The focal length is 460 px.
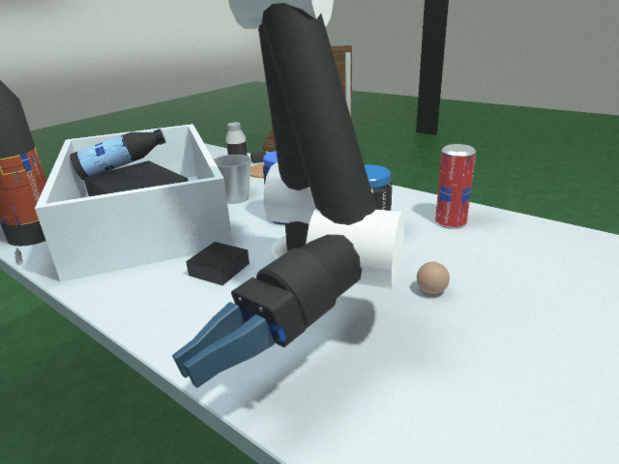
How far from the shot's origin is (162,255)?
71.4 cm

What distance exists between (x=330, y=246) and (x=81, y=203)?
0.39 m

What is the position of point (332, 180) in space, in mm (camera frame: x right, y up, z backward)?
(23, 53, -467)

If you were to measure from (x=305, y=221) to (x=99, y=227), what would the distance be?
30.4 cm

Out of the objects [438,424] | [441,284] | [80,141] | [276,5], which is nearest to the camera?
[438,424]

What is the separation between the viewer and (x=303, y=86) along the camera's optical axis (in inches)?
18.18

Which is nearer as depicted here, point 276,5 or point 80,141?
point 276,5

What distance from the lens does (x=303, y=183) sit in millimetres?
587

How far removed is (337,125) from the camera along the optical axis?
0.47 metres

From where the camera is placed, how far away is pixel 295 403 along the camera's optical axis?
45.5 cm

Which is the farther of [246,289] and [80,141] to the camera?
[80,141]

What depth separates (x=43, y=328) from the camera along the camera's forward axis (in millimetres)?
1731

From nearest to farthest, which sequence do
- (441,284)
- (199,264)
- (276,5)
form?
1. (276,5)
2. (441,284)
3. (199,264)

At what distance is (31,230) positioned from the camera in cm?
77.8

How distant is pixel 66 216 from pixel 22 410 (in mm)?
1068

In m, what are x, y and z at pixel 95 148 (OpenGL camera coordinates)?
(-0.410, 0.160, -0.871)

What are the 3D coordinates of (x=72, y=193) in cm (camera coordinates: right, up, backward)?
(-43.4, 7.0, -83.3)

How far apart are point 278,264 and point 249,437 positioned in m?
0.16

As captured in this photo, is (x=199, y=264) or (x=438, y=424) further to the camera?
(x=199, y=264)

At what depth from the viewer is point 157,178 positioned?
0.86 metres

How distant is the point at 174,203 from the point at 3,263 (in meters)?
0.32

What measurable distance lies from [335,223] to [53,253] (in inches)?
17.19

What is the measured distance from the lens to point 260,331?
394mm
